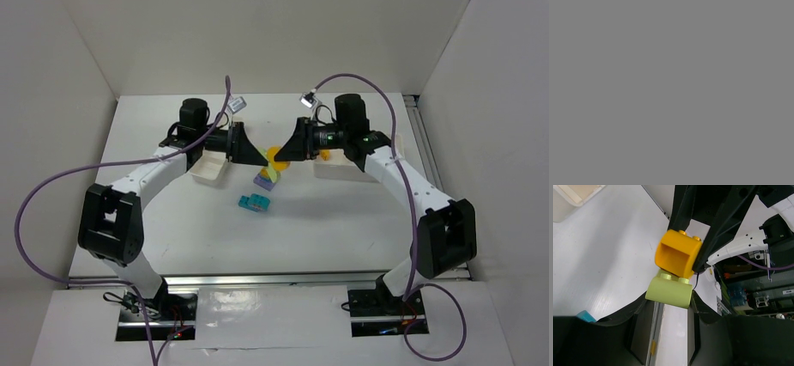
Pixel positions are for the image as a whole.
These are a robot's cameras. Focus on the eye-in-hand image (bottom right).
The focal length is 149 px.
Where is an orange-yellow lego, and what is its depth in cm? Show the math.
Pixel: (677, 254)
Opposite edges: (670, 272), (686, 234)
Size in pixels = √((686 − 670)² + (272 − 234)²) = 41 px
Physical size ≈ 3.7 cm
Depth = focal length × physical size / size in pixels = 149 × 3.7 / 41 = 13.4 cm
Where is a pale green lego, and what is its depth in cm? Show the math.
Pixel: (669, 292)
Opposite edges: (650, 283), (691, 294)
Size in pixels = √((691 − 650)² + (294 − 283)²) = 42 px
Physical size ≈ 3.1 cm
Depth = focal length × physical size / size in pixels = 149 × 3.1 / 42 = 11.0 cm
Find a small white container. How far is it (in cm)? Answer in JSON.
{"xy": [573, 192], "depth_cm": 33.8}
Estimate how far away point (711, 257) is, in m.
0.52
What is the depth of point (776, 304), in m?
4.21
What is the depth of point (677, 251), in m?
0.13
